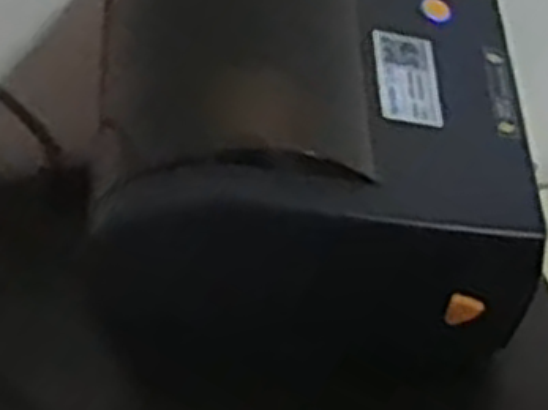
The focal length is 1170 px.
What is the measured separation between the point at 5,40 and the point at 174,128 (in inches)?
4.82

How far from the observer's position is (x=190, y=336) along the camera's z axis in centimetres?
60.1

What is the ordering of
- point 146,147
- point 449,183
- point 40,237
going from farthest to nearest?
point 40,237 → point 146,147 → point 449,183

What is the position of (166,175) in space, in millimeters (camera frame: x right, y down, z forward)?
(-45, -13, 500)

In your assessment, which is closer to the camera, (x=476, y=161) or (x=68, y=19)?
(x=476, y=161)

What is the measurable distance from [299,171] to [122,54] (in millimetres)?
130

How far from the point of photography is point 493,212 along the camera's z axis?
1.715 feet

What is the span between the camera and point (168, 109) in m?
0.583

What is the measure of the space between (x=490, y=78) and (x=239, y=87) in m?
0.125

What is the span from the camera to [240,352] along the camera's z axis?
0.601 m

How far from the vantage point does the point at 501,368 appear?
0.607m

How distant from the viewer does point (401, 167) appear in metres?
0.525

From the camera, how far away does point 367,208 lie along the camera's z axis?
503mm

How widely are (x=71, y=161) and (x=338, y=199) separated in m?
0.233

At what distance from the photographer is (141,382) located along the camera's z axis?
602 mm

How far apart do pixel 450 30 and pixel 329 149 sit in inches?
3.40

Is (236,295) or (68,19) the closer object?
(236,295)

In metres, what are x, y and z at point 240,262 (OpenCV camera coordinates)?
(-0.017, 0.030, 0.608)

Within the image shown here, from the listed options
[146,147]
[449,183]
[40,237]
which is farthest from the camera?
[40,237]

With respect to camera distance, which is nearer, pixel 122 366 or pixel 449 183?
pixel 449 183

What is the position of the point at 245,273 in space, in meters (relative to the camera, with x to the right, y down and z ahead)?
(-0.014, 0.035, 0.608)

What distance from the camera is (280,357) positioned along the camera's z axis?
60.1 cm

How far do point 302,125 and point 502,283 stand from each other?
13.1 centimetres
